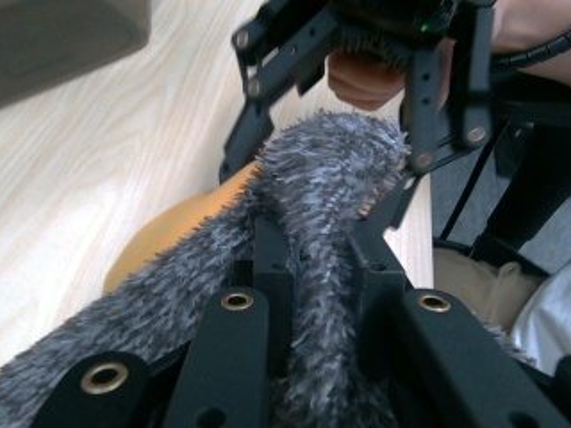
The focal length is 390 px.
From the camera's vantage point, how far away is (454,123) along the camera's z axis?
156 mm

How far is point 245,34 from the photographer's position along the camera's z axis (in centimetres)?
16.1

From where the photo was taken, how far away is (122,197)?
0.857 ft

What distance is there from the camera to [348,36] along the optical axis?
0.165 meters

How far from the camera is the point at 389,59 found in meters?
0.166

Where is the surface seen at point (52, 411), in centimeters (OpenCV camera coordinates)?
(-3.1, 2.6, 5.1)

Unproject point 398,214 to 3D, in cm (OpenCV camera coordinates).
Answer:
(4.6, 0.0, 15.8)

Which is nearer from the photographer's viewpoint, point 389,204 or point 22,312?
point 389,204

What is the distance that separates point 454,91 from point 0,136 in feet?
0.970

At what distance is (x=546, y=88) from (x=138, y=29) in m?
0.350

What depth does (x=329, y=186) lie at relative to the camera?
3.87 inches

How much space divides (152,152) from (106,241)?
0.259 ft

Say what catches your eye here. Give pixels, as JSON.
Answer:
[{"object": "ball", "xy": [166, 236]}]

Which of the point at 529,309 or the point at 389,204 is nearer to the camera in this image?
the point at 389,204

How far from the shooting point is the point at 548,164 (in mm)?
422

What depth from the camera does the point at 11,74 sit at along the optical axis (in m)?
0.274

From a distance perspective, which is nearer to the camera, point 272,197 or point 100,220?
point 272,197

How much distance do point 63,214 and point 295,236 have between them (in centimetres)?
21.4
